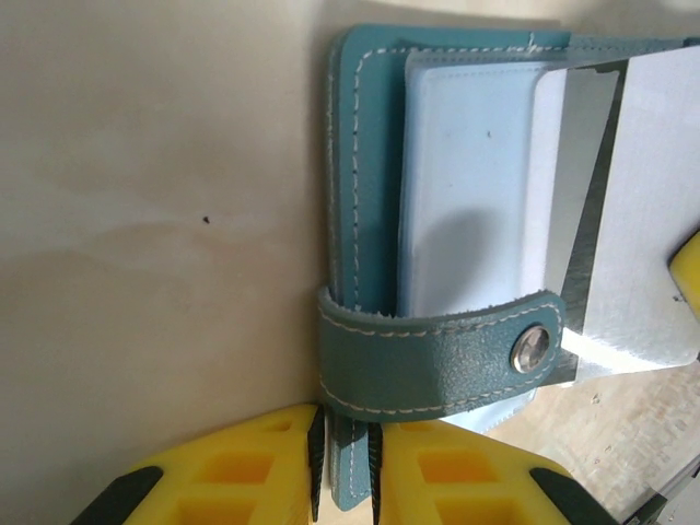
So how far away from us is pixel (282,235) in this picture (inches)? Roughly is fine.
3 inches
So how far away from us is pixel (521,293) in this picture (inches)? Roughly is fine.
4 inches
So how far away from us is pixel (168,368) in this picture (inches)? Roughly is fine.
3 inches
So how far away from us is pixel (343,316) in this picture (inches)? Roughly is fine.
3 inches
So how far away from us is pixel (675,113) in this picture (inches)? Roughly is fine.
4 inches
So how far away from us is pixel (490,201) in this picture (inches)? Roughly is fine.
3 inches
